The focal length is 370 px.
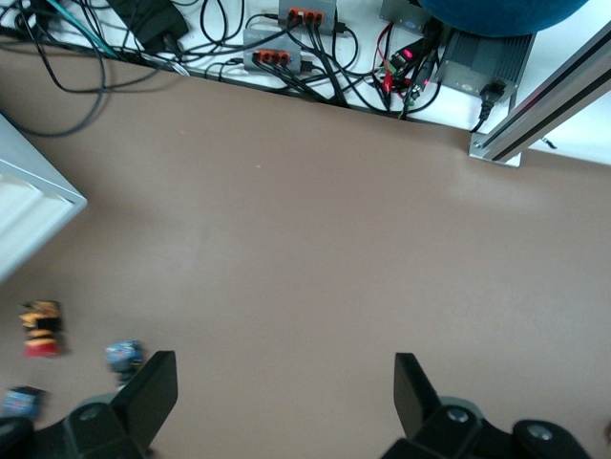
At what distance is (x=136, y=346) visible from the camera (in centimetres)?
52.6

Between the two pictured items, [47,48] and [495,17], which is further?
[47,48]

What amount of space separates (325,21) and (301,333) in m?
0.488

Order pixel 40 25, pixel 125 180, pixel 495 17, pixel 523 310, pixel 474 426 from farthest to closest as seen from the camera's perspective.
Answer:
pixel 40 25 → pixel 125 180 → pixel 523 310 → pixel 495 17 → pixel 474 426

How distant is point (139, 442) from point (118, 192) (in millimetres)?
538

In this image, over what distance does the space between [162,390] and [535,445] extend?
0.120m

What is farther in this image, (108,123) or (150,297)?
(108,123)

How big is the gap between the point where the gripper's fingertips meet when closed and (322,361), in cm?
39.0

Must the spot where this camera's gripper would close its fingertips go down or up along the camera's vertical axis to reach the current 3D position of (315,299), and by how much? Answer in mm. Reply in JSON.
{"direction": "down", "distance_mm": 36}

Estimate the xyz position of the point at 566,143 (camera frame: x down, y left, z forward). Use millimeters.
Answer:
(-145, -417, 592)

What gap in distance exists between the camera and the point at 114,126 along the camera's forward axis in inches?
23.62

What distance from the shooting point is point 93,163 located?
58.8 centimetres

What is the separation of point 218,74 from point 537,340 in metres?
0.651

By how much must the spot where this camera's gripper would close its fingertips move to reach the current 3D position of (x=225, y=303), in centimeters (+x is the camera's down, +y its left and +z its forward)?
(4.1, 11.2, 38.5)

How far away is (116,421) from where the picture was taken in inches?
4.10

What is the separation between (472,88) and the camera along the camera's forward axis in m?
0.584

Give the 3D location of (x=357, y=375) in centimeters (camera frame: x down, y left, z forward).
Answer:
(20.3, -7.0, 53.0)

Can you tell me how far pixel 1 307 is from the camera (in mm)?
548

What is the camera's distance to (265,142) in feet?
1.951

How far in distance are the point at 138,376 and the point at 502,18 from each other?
1.891ft

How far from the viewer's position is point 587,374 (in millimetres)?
529

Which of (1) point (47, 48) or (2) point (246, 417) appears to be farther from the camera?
(1) point (47, 48)

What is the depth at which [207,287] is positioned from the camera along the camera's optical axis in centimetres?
55.3

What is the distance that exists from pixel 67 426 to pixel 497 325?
0.566 metres

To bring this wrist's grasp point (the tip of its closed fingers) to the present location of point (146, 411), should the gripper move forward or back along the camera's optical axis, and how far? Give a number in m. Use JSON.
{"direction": "back", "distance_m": 0.041}

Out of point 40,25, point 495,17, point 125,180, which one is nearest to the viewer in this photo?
point 495,17

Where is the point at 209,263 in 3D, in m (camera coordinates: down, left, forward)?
(0.045, 0.150, 0.560)
